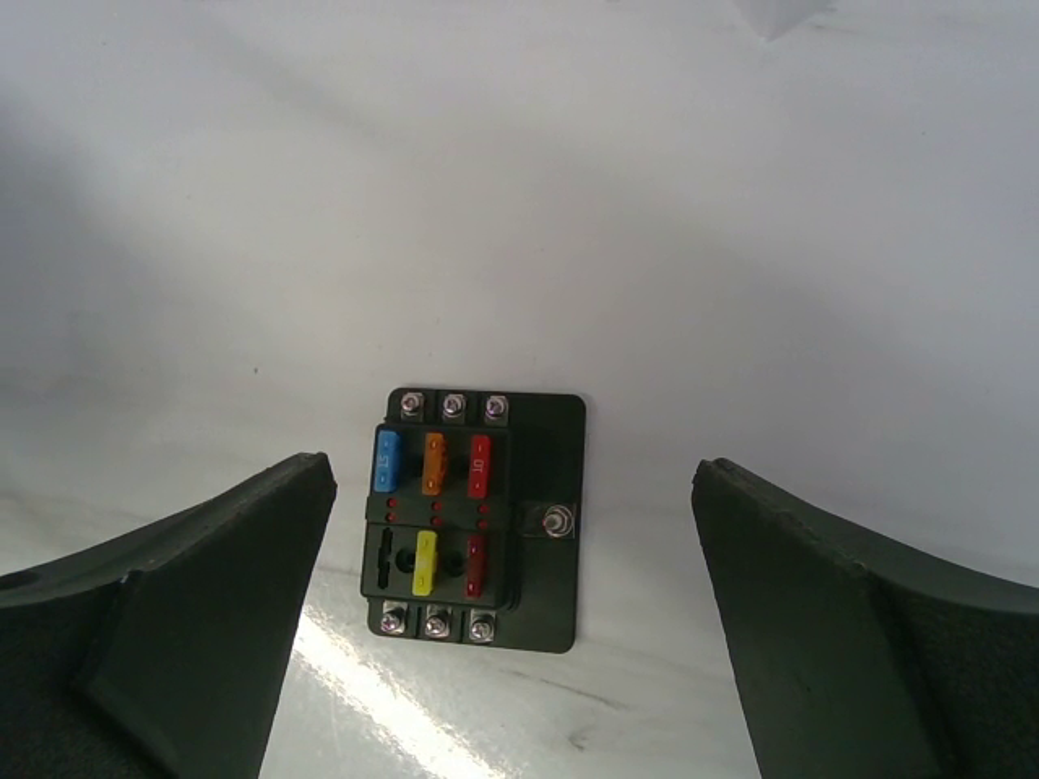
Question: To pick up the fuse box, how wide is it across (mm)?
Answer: 70mm

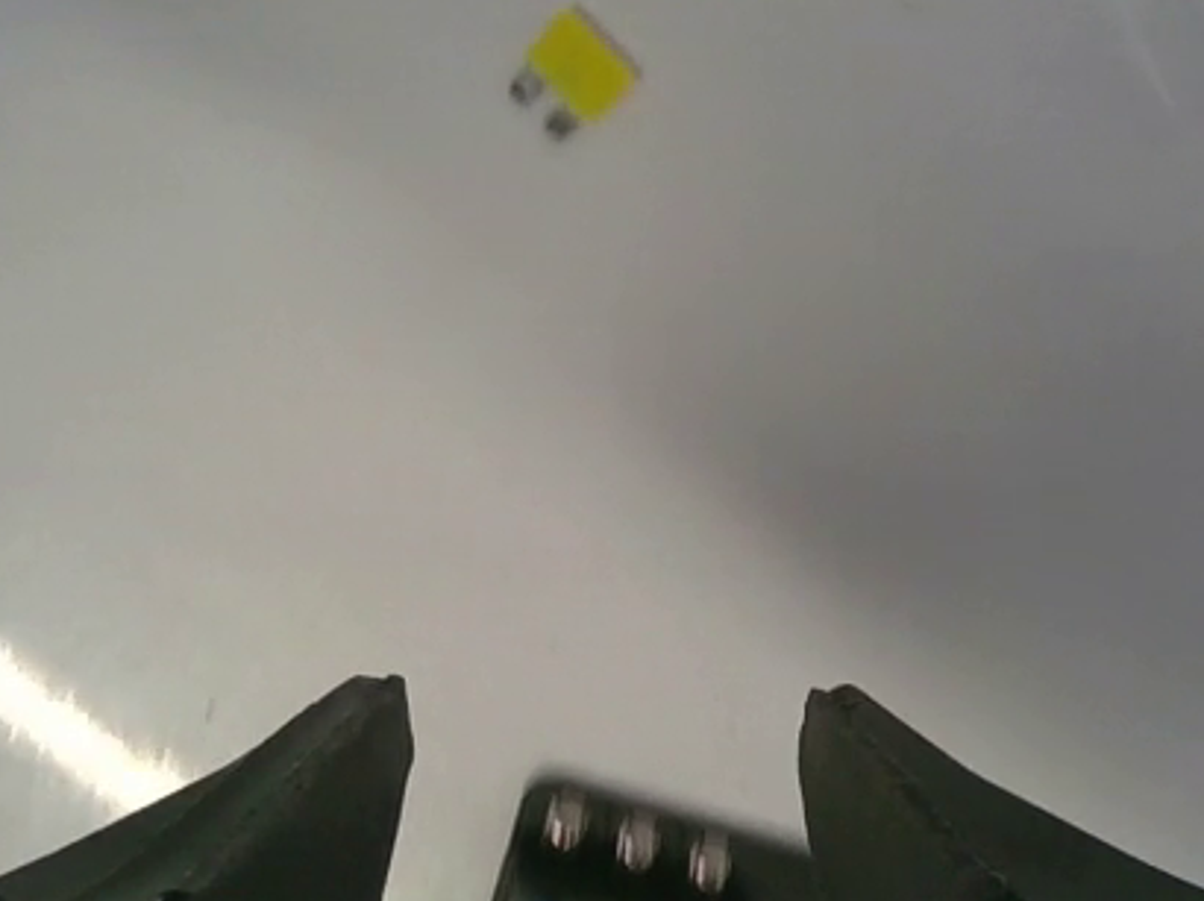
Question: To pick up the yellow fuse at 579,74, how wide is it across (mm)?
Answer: 19mm

